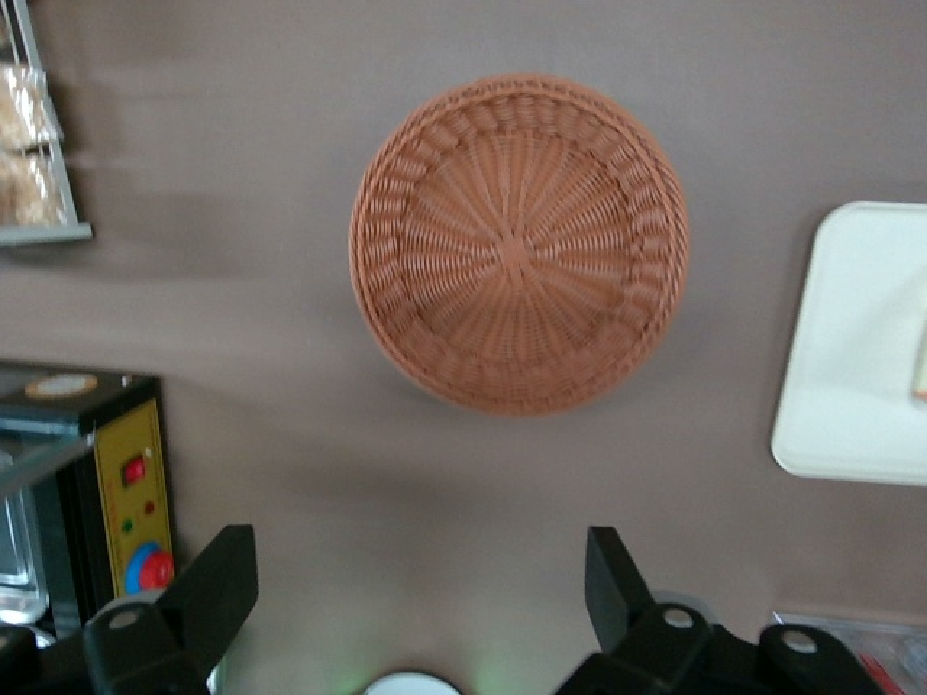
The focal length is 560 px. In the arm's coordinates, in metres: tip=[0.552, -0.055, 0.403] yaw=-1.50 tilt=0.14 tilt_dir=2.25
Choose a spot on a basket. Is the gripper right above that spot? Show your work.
Basket: at (517, 246)
Where the gripper would land: (499, 309)
Error right in the image ≈ 0.017 m
Error up in the image ≈ 0.059 m
Image right, in the arm's axes = (cos(yaw), sin(yaw)) = (cos(-1.50), sin(-1.50)) = (0.071, -0.997)
Image up, in the arm's axes = (-sin(yaw), cos(yaw)) = (0.997, 0.071)
Move = error right · image right + error up · image up = 0.017 · (0.071, -0.997) + 0.059 · (0.997, 0.071) = (0.060, -0.013) m
Goal = tip + move = (0.552, -0.055) + (0.060, -0.013) = (0.612, -0.068) m
Length of the move = √(0.060² + (-0.013)²) = 0.061 m
Lined up (within 0.02 m)? 0.061 ≥ 0.02, so no
